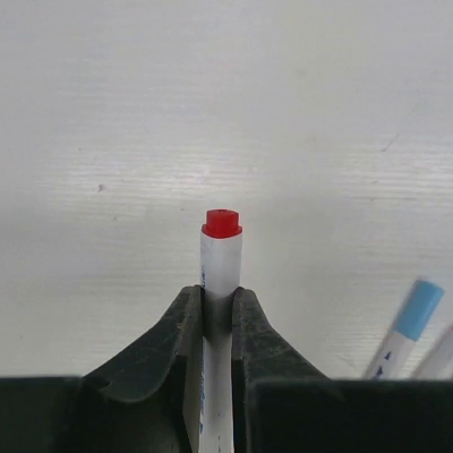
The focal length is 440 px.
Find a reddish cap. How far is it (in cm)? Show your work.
Pixel: (223, 222)
Endpoints: (204, 224), (238, 224)
Apparent size = 238 - 204 = 34 px
Real size: about 1.0 cm
Depth = focal length * real size / apparent size = 440 * 1.0 / 34 = 12.9 cm
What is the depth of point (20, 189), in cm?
23.7
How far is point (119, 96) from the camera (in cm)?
23.0
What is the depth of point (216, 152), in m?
0.23
